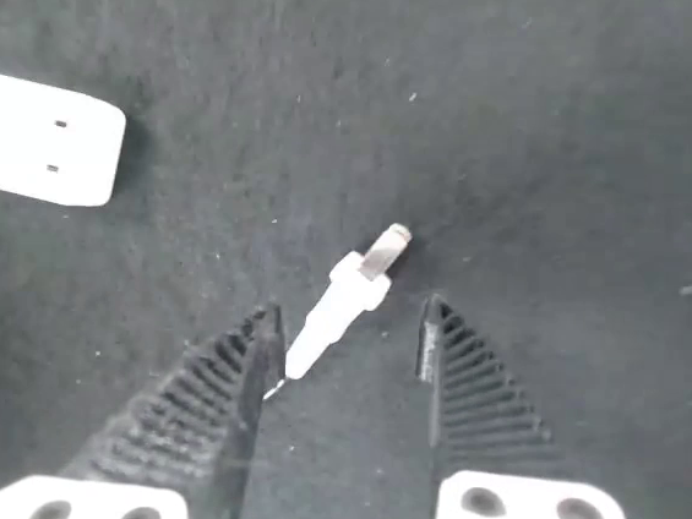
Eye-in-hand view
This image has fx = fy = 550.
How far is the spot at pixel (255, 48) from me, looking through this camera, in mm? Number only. 152
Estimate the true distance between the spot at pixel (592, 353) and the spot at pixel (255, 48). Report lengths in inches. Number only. 5.0
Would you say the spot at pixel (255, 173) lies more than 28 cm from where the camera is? no
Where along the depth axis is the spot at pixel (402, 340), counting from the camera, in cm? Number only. 16.2
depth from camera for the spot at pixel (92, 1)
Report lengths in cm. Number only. 15.3
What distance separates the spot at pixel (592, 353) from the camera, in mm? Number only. 160
